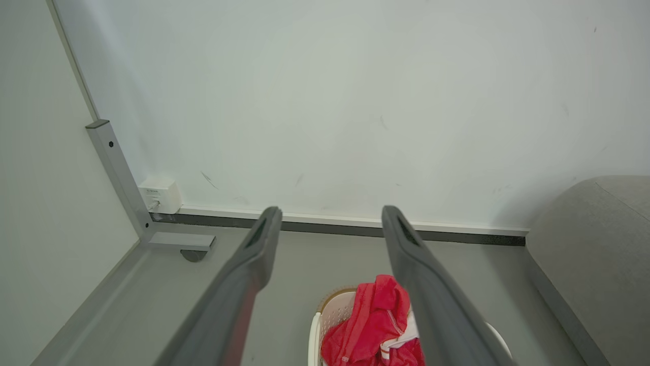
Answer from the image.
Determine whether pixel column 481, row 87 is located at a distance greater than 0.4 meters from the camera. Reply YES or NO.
YES.
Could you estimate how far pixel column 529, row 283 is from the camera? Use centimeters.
67.8 centimeters.
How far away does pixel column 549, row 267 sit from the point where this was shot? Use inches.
22.1 inches.
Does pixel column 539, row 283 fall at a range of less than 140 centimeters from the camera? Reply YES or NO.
YES.
